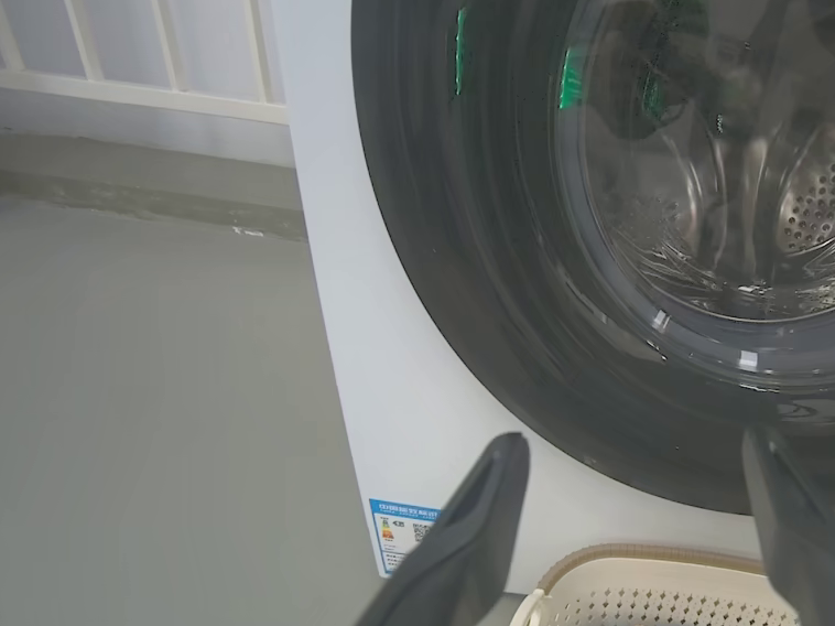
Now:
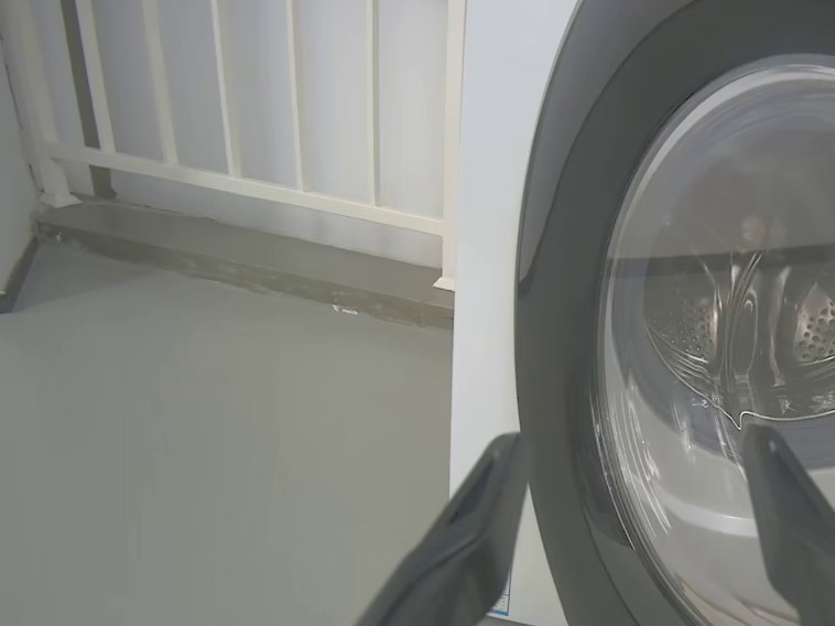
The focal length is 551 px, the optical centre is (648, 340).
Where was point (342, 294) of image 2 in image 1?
[244, 214]
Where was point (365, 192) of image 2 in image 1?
[253, 87]
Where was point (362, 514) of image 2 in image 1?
[277, 469]
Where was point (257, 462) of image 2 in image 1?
[145, 418]
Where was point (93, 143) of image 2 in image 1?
out of view
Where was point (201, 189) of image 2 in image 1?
[61, 99]
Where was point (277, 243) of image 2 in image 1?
[162, 159]
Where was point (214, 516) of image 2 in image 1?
[92, 488]
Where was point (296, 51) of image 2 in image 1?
out of view
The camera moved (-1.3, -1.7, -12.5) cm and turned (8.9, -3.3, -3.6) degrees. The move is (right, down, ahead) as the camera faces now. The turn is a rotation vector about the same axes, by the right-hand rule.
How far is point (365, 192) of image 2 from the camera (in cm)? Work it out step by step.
Match in image 1: (253, 87)
Lens distortion: too large to triangulate
Depth by eye ≈ 124.8 cm
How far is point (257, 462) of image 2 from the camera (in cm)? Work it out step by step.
Match in image 1: (145, 418)
Lens distortion: too large to triangulate
Depth by eye ≈ 78.1 cm
